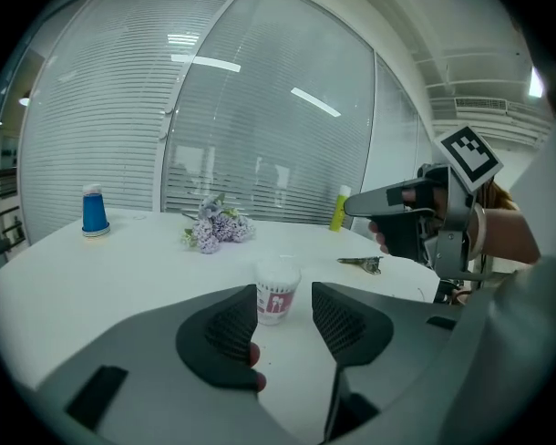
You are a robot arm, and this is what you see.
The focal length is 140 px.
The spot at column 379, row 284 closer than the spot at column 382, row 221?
No.
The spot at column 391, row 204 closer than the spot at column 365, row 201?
Yes.
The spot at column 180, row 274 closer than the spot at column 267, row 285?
No.
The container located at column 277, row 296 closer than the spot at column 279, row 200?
Yes.
